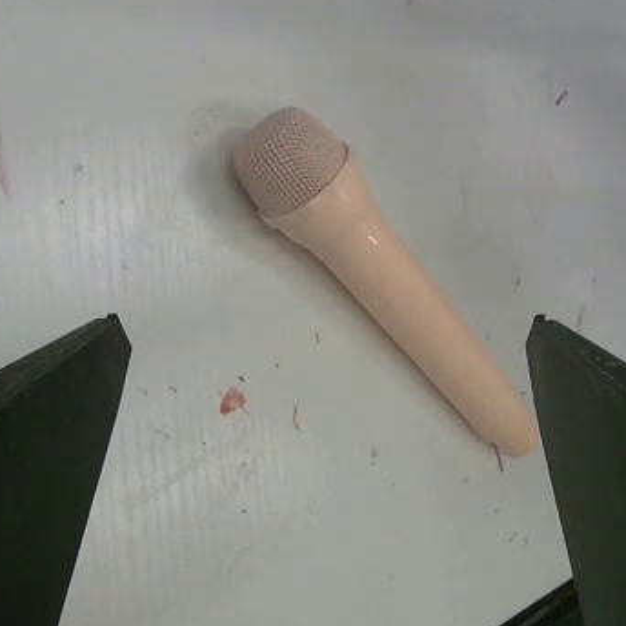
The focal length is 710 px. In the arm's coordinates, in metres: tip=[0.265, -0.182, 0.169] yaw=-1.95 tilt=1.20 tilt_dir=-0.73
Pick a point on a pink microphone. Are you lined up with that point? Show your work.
Pink microphone: at (304, 182)
Spot straight below the gripper: (67, 358)
Offset right in the image: about 0.076 m
Offset up in the image: about 0.072 m
Image right, in the arm's axes = (cos(yaw), sin(yaw)) = (cos(-1.95), sin(-1.95)) = (-0.370, -0.929)
Image up, in the arm's axes = (-sin(yaw), cos(yaw)) = (0.929, -0.370)
Move = offset right * image right + offset up * image up = 0.076 * (-0.370, -0.929) + 0.072 * (0.929, -0.370) = (0.039, -0.097) m
New position = tip + move = (0.265, -0.182) + (0.039, -0.097) = (0.304, -0.279) m
Distance to move = sqrt(0.039^2 + (-0.097)^2) = 0.105 m
Lined up (within 0.02 m)? 0.105 >= 0.02, so no
